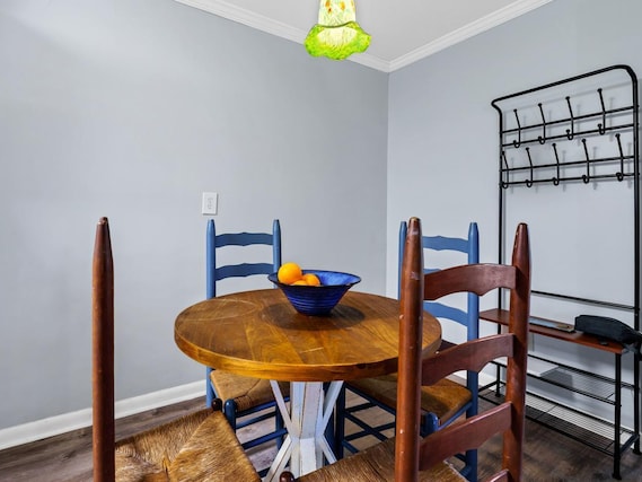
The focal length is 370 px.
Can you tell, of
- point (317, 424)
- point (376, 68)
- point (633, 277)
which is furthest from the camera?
point (376, 68)

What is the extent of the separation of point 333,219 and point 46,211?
1.80 metres

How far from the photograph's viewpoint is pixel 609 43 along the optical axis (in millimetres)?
1958

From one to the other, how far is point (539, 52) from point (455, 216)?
1092 mm

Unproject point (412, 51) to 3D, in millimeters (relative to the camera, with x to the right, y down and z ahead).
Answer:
(707, -1474, 2900)

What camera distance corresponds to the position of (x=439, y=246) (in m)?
1.82

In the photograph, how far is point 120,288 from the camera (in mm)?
1978

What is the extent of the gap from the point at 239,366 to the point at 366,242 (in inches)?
92.4

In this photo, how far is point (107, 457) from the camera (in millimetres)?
622

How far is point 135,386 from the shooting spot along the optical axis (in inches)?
79.9

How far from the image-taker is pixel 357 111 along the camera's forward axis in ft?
9.71

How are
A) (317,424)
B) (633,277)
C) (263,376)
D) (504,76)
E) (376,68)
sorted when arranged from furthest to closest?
(376,68) → (504,76) → (633,277) → (317,424) → (263,376)

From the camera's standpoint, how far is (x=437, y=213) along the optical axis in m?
2.82

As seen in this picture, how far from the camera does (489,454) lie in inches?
69.3

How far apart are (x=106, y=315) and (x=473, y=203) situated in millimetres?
2458

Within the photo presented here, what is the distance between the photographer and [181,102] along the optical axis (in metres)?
2.13

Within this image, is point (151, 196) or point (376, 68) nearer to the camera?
point (151, 196)

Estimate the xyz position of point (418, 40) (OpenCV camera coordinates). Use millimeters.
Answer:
(707, -1470, 2732)

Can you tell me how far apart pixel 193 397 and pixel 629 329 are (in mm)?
2270

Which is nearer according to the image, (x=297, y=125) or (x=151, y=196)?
(x=151, y=196)

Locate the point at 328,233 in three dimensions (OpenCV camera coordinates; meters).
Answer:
(0.06, -0.06, 2.80)

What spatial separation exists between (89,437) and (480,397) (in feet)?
7.04

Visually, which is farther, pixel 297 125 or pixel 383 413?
pixel 297 125
